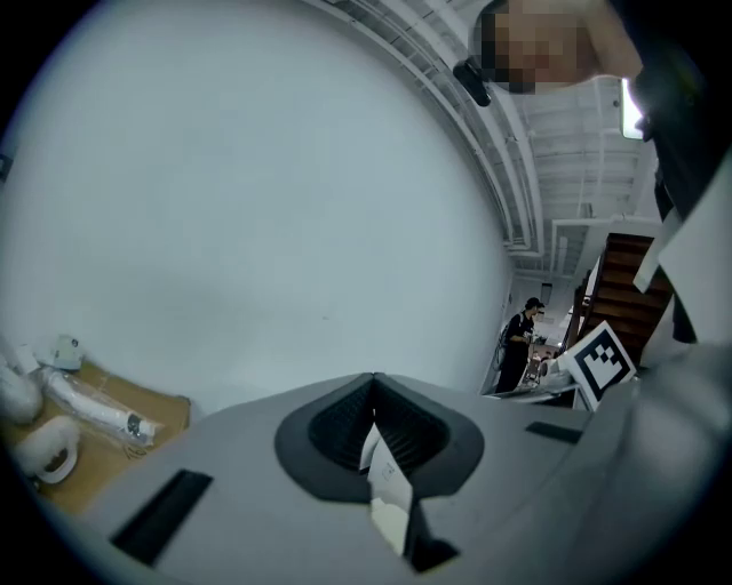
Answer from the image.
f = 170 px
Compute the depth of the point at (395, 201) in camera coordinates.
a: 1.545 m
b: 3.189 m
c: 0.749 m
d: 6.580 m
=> c
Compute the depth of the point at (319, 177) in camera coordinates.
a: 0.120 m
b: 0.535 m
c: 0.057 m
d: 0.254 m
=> b
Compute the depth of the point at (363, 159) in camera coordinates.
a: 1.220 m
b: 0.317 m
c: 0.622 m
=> c
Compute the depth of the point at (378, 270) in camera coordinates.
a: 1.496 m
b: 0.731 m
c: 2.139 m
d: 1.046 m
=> b
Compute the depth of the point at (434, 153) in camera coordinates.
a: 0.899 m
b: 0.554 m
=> a
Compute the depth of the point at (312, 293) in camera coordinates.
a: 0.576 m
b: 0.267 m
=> a
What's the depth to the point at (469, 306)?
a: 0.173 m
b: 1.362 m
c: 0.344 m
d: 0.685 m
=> b
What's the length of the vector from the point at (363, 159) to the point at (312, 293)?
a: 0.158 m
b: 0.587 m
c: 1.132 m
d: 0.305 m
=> b
